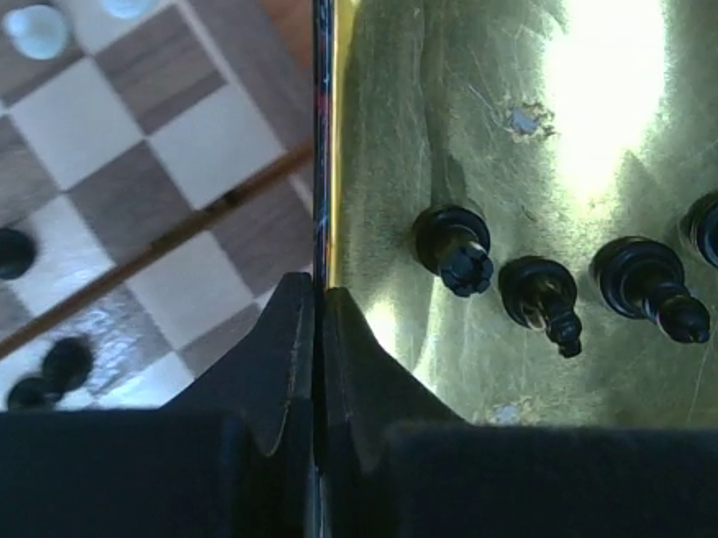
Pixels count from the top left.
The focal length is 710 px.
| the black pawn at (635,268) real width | 17 mm |
